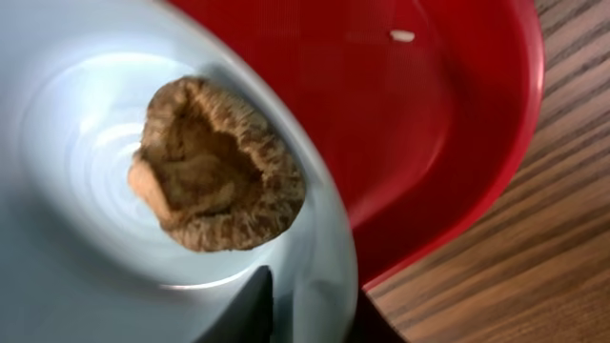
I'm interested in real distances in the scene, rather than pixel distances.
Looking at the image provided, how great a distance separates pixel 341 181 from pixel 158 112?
0.06 meters

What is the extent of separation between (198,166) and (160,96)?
23mm

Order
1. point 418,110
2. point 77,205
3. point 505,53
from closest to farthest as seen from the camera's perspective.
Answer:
point 505,53, point 418,110, point 77,205

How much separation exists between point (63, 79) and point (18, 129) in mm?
25

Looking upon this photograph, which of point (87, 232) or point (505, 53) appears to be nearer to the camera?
point (505, 53)

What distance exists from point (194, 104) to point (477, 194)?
8.2 cm

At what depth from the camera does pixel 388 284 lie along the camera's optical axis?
0.398 ft

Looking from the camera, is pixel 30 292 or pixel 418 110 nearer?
pixel 418 110

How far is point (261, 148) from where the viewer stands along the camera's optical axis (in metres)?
0.09

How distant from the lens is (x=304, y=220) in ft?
0.34

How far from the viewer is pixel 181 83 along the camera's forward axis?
0.09 m

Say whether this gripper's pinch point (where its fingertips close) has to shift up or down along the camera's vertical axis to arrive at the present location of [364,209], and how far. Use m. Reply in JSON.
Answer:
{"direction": "up", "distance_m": 0.021}

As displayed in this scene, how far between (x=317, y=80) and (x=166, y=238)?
0.260 feet

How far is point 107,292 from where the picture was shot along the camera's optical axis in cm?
12.7

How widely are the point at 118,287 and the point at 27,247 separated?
0.120ft

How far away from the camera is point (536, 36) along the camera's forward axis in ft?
0.22

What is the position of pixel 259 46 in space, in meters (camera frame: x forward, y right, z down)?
(0.086, -0.013, -0.035)

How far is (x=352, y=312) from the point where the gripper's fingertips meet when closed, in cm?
3.2

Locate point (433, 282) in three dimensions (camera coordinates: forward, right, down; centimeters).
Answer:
(12.1, 5.0, 4.3)

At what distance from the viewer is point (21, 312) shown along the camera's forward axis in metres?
0.12

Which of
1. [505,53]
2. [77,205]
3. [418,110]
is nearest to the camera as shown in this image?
[505,53]

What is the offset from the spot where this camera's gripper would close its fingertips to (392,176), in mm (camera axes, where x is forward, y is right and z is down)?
(6, 29, -32)

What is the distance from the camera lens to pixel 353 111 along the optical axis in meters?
0.09

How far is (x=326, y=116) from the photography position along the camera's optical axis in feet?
0.31

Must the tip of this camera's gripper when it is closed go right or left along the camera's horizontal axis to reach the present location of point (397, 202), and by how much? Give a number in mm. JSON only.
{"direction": "right", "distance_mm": 32}

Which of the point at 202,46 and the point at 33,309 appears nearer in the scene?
the point at 202,46

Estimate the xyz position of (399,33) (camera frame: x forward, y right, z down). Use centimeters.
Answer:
(8.4, 2.6, -3.8)
